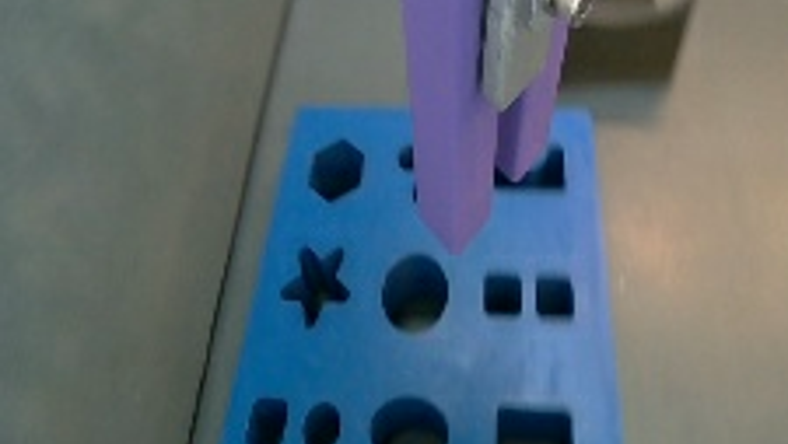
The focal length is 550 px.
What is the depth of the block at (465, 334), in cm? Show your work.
Physical size ≈ 22.5 cm
Endpoints: (252, 316), (612, 347)
Apparent size = √((612 − 252)² + (347 − 316)²) = 361 px
Distance from the camera = focal length × physical size ÷ apparent size = 550 × 22.5 ÷ 361 = 34.3 cm
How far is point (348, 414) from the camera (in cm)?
31.9
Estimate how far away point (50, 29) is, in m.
0.377
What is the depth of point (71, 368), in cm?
32.4
